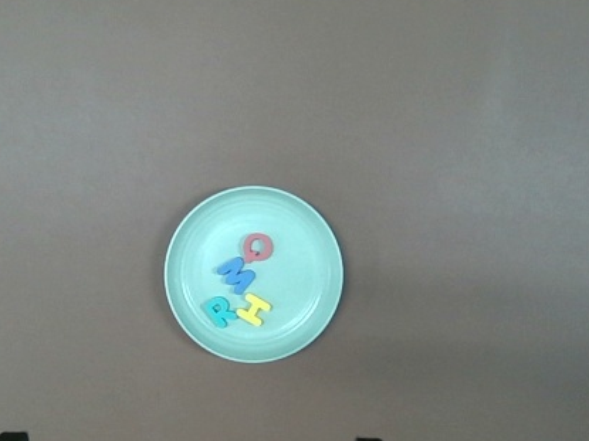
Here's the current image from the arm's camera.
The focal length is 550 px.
[request] Does the mint green plate stretch wider than 40 cm? Answer yes or no.
[reply] no
